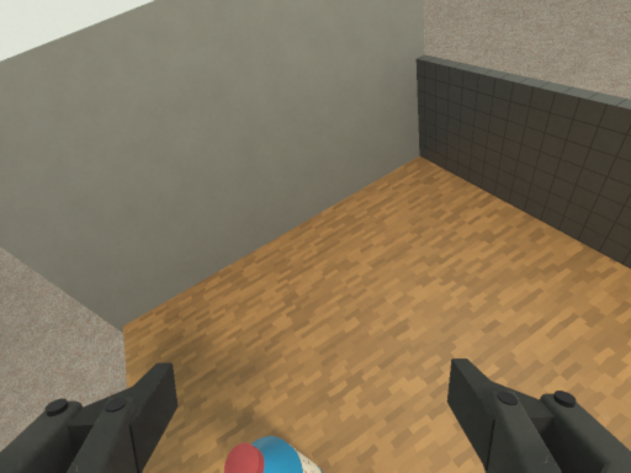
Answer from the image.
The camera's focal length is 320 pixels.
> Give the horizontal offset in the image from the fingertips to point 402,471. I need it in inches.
4.1 in right
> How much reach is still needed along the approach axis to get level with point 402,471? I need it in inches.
around 8.2 in
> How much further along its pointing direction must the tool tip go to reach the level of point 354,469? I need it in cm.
around 21.9 cm
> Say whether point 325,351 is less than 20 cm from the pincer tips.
no
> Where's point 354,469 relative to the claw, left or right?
right
